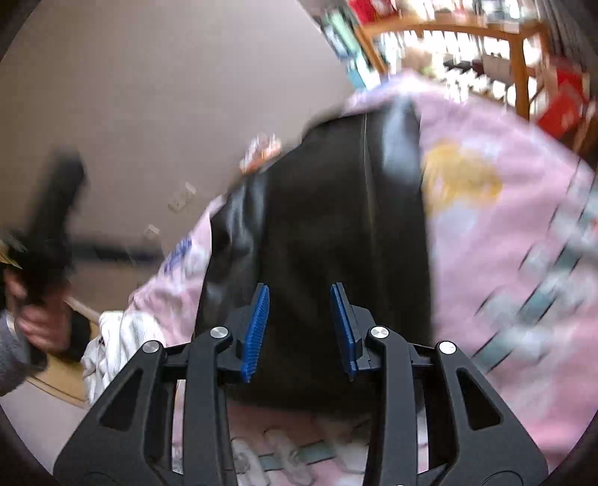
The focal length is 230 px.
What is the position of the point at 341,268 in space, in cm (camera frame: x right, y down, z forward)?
(3.2, 2.7, 17.2)

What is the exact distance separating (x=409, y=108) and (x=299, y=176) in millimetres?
195

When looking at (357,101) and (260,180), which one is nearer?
(260,180)

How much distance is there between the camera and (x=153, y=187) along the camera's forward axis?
1112mm

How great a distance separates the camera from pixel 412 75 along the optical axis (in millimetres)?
371

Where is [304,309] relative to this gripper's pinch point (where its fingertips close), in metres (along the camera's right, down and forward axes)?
(0.002, 0.022, 0.040)

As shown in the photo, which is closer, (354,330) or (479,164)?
(354,330)

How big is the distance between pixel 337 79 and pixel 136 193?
1341 millimetres

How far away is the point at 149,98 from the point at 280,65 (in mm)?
701

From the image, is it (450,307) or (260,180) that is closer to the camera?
(450,307)

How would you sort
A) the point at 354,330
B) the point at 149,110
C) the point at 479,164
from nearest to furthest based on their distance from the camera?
the point at 354,330 < the point at 479,164 < the point at 149,110

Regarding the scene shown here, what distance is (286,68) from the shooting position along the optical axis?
99.5 centimetres

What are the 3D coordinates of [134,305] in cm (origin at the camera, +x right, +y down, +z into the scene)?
(-43.0, 18.9, 46.5)

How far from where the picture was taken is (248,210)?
276 mm

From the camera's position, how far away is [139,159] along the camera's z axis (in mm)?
985

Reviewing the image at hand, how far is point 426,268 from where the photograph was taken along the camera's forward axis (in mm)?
153

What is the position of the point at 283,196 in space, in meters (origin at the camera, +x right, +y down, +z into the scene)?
(-0.019, -0.042, 0.260)

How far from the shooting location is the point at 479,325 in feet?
0.427

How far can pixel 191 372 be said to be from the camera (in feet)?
0.182

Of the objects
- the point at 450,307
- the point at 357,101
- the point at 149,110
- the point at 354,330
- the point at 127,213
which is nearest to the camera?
the point at 354,330

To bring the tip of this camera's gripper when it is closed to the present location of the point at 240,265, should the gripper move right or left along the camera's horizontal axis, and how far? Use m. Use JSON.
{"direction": "left", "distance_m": 0.065}

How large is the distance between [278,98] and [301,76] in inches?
7.33

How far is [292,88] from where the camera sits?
1075mm

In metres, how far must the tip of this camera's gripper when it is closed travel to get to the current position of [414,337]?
0.086

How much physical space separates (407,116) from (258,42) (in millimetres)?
1071

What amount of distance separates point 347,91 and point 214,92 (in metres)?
0.760

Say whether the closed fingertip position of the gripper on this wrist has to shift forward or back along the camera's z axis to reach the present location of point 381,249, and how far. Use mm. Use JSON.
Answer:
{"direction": "forward", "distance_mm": 34}
